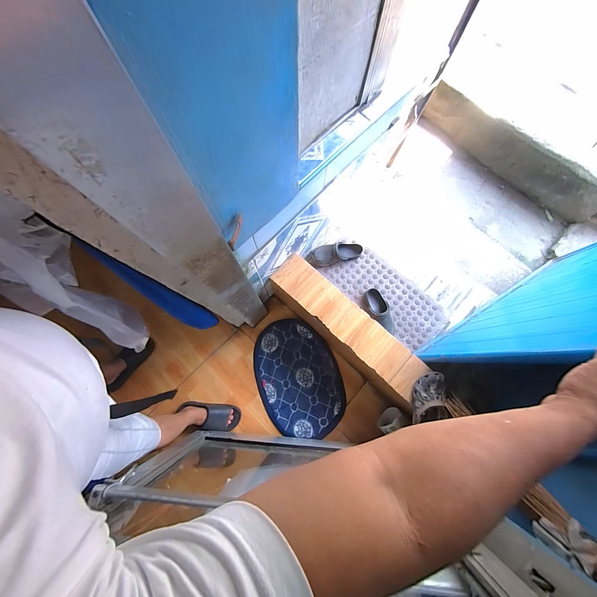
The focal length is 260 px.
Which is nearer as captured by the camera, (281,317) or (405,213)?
(281,317)

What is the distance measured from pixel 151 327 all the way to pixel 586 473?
149.4 cm

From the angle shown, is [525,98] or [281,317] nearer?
[281,317]

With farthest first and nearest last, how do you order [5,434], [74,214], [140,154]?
[74,214], [140,154], [5,434]

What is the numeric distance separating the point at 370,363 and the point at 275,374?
48.1 cm

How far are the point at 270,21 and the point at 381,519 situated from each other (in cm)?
55.9

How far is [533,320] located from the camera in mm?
781

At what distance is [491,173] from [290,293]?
1.581m

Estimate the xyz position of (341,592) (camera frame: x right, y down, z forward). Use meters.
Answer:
(0.026, 0.181, 0.161)

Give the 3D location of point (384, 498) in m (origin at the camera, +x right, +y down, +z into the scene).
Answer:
(0.067, 0.155, 0.203)

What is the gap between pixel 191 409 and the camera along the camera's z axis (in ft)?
3.794

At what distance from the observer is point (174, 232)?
406 mm

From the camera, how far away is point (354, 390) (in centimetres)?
124.7

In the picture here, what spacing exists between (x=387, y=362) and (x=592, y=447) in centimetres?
54.1

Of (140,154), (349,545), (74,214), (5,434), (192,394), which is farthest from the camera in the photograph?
(192,394)

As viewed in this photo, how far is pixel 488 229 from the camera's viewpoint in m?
1.525

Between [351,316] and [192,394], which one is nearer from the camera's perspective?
[351,316]

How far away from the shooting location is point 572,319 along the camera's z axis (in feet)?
2.120

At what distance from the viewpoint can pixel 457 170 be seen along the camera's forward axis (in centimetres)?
163.6

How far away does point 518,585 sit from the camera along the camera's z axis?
41.9 cm

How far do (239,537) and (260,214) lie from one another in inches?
25.90

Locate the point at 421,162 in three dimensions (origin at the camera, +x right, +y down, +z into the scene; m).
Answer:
(0.753, -0.833, 1.607)

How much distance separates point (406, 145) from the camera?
160.8 centimetres
